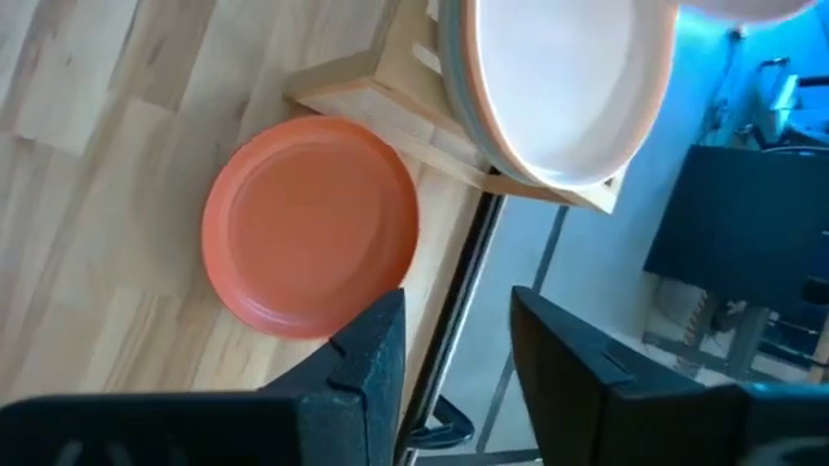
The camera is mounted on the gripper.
[request] Do you need to move left to be aligned with the terracotta red plate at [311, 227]? True or false?
[reply] true
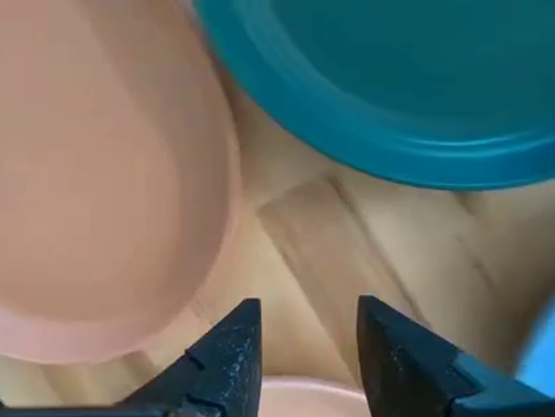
[request] Do you need to move left to be aligned with the tan plate at [34, 174]? True or false?
[reply] true
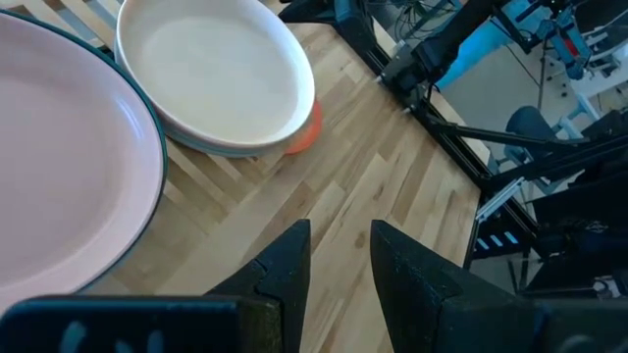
[request] Do you need to move left to be aligned with the pink plate at [68, 156]? True or false?
[reply] true
